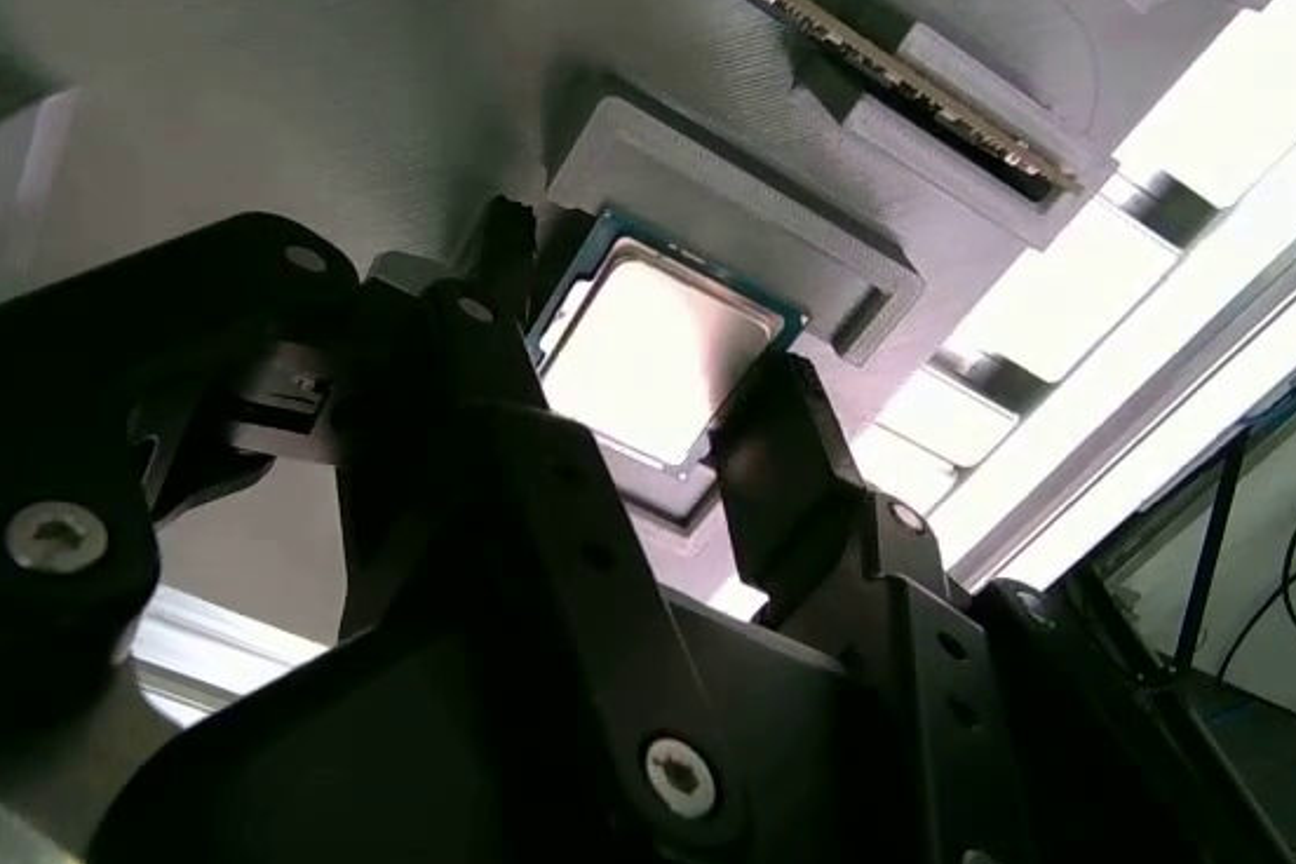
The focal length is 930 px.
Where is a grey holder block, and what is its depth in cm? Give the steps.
Position in the image: (637, 156)
Edge pixels: (719, 264), (770, 171)
Apparent size = √((770 - 719)² + (264 - 171)²) = 106 px
Physical size ≈ 1.6 cm
Distance from the camera = focal length · physical size / apparent size = 930 · 1.6 / 106 = 14.0 cm
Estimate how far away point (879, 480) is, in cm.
18.7
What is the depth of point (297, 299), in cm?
10.1
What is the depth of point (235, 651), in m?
0.214
